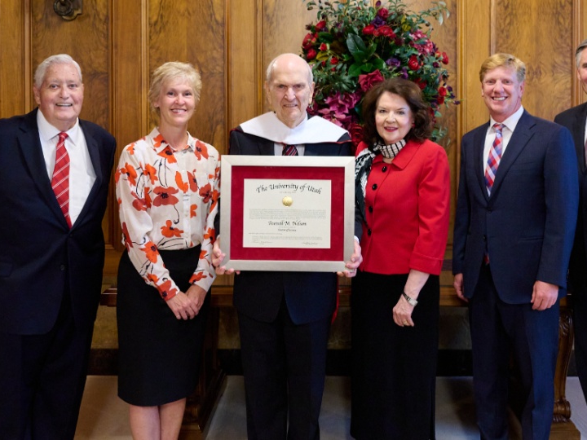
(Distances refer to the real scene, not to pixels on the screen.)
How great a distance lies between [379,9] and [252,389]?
1793 mm

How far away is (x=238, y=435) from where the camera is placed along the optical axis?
8.09ft

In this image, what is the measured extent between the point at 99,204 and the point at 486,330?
1.64 meters

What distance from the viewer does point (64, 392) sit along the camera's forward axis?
207 centimetres

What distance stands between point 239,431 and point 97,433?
679mm

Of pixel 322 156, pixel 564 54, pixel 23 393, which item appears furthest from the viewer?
pixel 564 54

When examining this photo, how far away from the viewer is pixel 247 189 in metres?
1.69

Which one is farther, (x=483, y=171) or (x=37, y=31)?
(x=37, y=31)

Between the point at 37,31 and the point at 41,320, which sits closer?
the point at 41,320

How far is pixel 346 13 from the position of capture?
7.89ft

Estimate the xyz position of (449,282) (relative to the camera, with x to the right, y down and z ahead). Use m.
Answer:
(0.76, 0.30, 2.40)

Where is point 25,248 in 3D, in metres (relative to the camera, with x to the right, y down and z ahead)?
(-1.00, 0.11, 1.94)

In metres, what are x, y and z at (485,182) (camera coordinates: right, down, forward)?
(0.77, -0.15, 1.97)

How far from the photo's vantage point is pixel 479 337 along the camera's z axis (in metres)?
2.02

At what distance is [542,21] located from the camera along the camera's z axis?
299 centimetres

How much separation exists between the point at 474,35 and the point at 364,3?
0.93 m

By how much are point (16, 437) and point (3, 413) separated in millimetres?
106

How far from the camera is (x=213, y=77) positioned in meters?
3.10

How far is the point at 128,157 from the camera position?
6.02ft

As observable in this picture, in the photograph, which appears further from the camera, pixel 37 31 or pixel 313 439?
pixel 37 31

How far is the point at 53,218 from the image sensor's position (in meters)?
1.94

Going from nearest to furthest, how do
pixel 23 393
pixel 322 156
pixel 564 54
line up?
pixel 322 156 < pixel 23 393 < pixel 564 54

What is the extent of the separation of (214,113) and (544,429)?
94.1 inches
